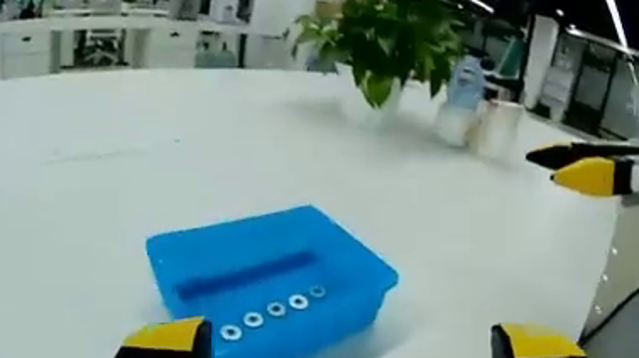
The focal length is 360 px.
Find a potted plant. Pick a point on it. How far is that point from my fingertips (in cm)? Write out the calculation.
Where the fingertips would meet: at (366, 319), depth ≈ 11.6 cm
Potted plant: at (394, 36), depth ≈ 68.6 cm
Forward = object depth − fingertip depth = 68.6 − 11.6 = 57.0 cm
Right of the fingertips ≈ 7.4 cm
Down from the fingertips ≈ -29.3 cm
Distance = √(forward² + right² + down²) = √(57.0² + 7.4² + (-29.3)²) = 64.5 cm
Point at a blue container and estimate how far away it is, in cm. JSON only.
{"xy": [222, 272], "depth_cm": 28.5}
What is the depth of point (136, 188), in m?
0.38
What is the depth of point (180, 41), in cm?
246.7
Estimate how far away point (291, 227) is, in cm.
32.6
